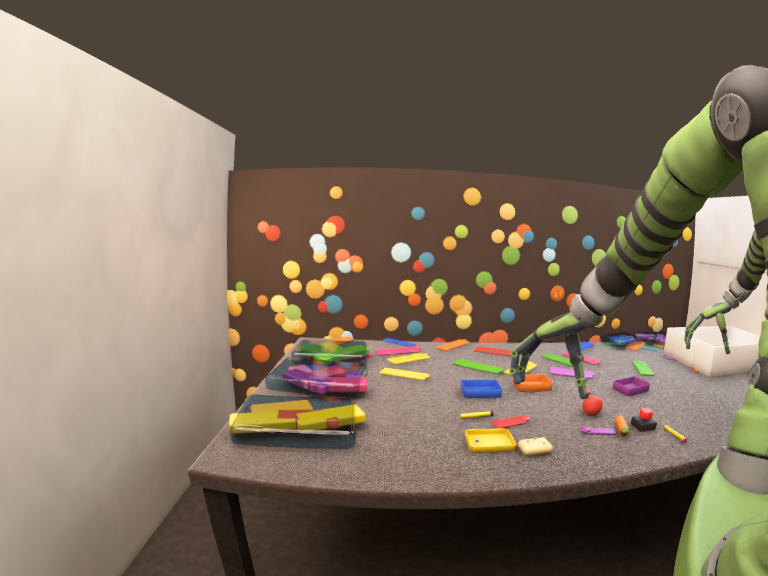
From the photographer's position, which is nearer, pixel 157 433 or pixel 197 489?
pixel 157 433

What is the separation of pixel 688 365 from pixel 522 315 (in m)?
1.07

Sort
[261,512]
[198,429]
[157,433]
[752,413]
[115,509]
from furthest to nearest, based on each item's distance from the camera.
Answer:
[198,429], [261,512], [157,433], [115,509], [752,413]

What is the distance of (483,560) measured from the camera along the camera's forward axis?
136.6cm

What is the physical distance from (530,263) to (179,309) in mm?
2005

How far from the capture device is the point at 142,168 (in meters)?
1.38

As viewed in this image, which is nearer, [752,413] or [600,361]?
[752,413]

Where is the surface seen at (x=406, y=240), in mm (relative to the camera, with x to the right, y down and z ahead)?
(133, -280, 2325)

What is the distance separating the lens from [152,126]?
55.33 inches

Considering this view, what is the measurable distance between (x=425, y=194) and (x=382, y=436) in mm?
1571

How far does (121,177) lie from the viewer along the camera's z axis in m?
1.25

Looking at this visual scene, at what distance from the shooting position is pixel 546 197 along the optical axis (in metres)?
2.27

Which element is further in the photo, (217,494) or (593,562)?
(593,562)

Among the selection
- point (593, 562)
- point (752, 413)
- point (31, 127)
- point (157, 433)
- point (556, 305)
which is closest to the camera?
point (752, 413)

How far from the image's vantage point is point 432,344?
80.04 inches

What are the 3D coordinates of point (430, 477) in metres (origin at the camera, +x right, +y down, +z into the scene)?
(0.112, 0.455, 0.875)

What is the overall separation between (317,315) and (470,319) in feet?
3.07

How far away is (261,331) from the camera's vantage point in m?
2.43

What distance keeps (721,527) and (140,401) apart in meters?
1.87

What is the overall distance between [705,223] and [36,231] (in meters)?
3.47

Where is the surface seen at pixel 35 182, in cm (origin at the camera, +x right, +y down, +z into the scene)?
(-101.6, -30.8, 81.2)

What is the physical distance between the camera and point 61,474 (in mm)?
881

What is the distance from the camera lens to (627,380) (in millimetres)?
1395
